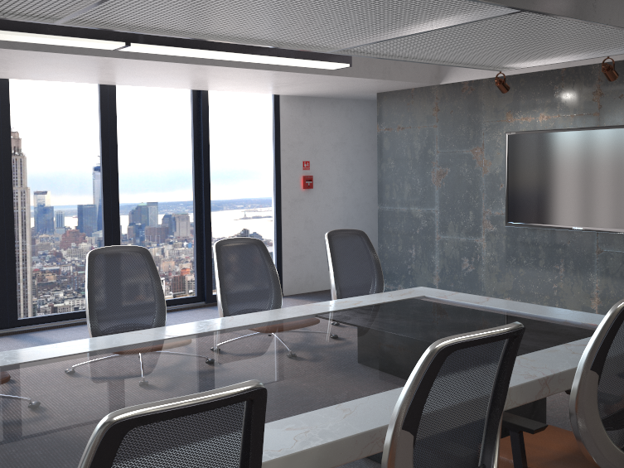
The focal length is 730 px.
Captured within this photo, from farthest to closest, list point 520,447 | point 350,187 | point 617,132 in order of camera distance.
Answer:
1. point 350,187
2. point 617,132
3. point 520,447

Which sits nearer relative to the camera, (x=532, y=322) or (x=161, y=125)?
(x=532, y=322)

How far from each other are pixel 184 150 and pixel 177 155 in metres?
0.11

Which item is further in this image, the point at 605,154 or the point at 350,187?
the point at 350,187

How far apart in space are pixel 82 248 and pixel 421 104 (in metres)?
4.14

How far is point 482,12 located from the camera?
133 inches

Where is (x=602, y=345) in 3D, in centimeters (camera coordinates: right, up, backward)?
(101, -39, -264)

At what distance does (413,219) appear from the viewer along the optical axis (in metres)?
8.75

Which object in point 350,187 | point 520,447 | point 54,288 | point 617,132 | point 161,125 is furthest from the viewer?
point 350,187

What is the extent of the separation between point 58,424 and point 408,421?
4.04 feet

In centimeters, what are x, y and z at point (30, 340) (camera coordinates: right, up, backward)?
(-273, -104, -700)

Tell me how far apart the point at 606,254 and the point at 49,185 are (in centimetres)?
551

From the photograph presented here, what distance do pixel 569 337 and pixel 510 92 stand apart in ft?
14.3

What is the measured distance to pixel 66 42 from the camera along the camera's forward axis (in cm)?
460

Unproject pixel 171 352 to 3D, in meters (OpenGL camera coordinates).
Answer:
(-0.67, -0.57, -3.51)

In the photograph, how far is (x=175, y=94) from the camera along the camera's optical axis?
837cm

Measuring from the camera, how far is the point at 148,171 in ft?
27.0

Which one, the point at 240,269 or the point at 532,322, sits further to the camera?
the point at 240,269

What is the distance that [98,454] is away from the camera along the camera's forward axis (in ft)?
4.67

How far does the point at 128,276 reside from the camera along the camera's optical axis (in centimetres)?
436

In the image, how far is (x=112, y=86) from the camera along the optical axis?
7860 mm

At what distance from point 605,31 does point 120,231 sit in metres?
5.60

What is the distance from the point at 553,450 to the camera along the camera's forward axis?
3.08 m
